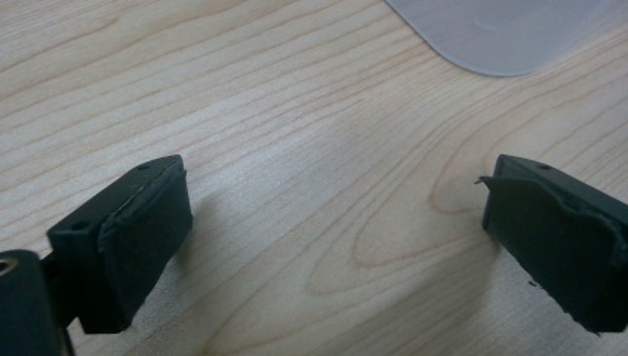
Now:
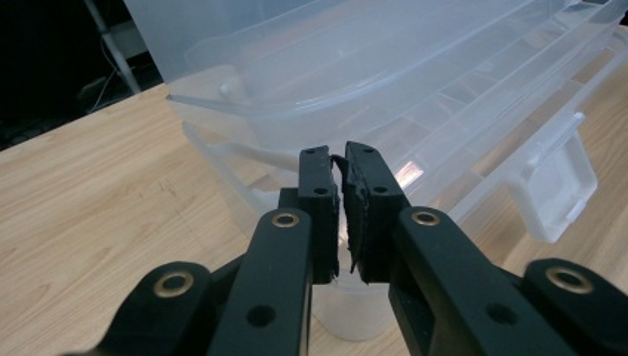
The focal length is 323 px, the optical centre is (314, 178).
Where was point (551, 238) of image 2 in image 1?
out of view
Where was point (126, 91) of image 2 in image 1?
out of view
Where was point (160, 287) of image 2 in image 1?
on the gripper
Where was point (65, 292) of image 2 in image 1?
out of view
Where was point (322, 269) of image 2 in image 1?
on the gripper
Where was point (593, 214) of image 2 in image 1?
out of view
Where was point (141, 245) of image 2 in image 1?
out of view
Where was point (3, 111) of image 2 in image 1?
out of view
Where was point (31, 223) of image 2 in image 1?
out of view
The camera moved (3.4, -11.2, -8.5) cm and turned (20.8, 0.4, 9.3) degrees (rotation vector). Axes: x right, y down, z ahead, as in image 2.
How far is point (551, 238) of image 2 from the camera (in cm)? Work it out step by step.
Same point in image 1: out of view, so can't triangulate
Estimated depth ~ 19.2 cm
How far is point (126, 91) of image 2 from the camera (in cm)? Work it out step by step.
Same point in image 1: out of view, so can't triangulate
Estimated depth ~ 170.0 cm
